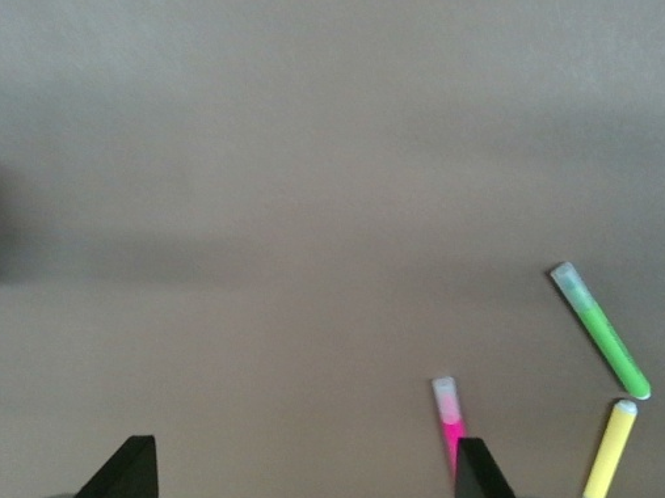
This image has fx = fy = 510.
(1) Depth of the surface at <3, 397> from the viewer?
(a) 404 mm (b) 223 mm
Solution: (a)
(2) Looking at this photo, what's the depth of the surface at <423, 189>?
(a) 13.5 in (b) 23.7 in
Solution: (a)
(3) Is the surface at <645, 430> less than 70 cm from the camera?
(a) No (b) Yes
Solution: (b)
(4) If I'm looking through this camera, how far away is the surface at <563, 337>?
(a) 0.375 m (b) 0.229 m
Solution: (a)
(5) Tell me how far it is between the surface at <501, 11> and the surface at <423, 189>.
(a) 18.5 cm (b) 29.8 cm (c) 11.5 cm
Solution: (c)
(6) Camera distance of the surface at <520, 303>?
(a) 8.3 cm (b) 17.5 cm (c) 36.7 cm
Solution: (c)
